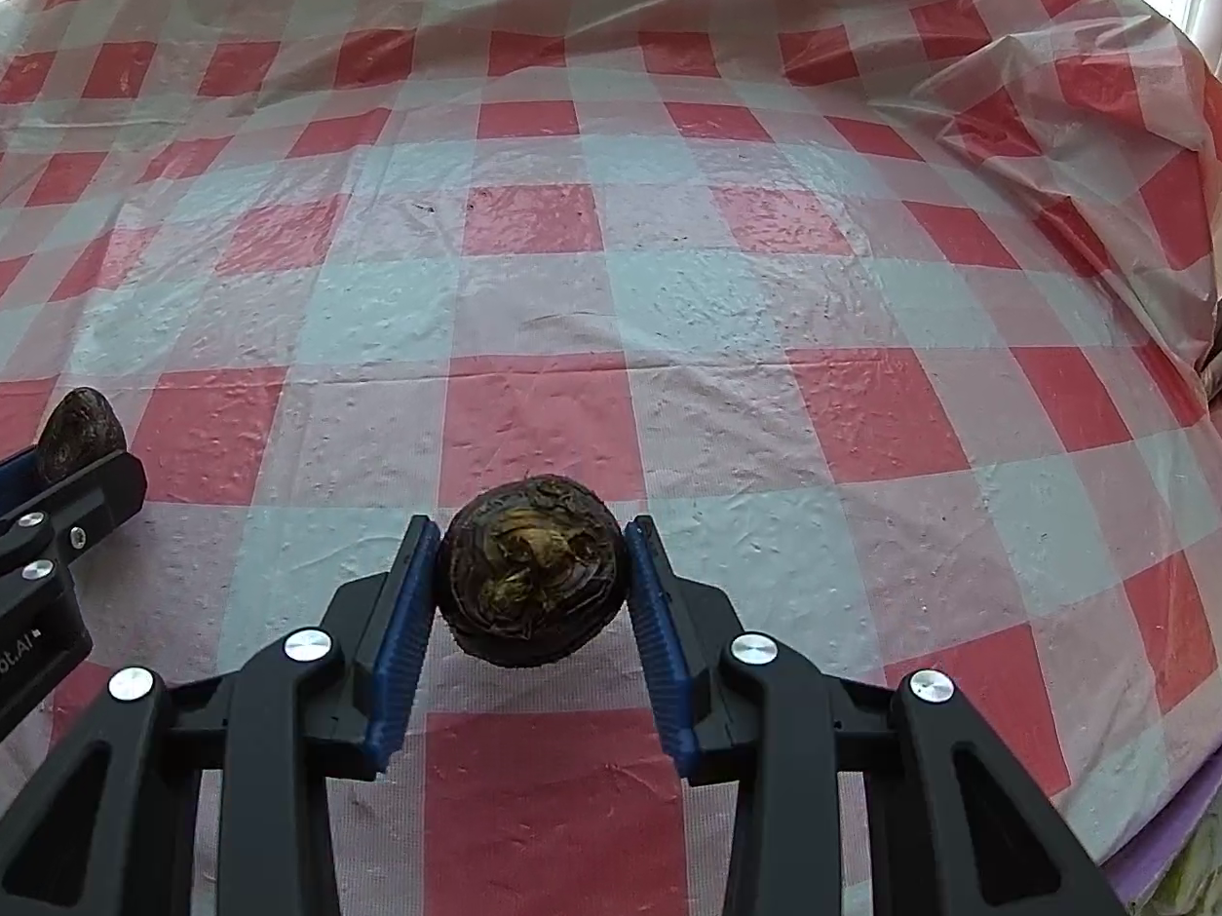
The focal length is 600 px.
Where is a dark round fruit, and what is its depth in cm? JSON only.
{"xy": [530, 565], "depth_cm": 10.1}
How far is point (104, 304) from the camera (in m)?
0.22
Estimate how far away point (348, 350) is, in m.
0.20
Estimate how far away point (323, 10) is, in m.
0.38
